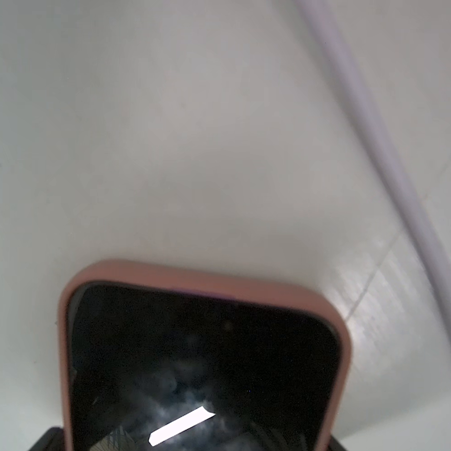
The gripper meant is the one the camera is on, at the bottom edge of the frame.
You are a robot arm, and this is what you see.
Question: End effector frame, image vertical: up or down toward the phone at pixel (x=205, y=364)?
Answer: up

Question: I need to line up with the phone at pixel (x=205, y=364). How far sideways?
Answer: 0.5 cm right

